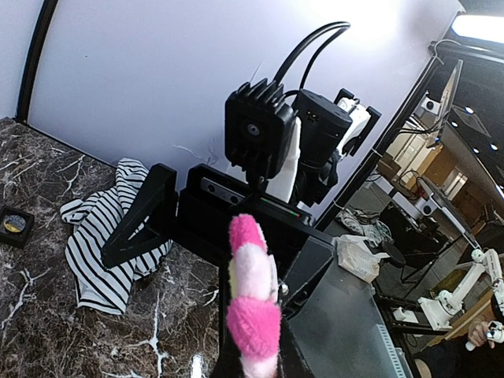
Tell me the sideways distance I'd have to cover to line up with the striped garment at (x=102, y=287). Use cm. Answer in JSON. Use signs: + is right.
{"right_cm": -23.0}
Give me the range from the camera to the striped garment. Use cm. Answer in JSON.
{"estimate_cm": 35.7}
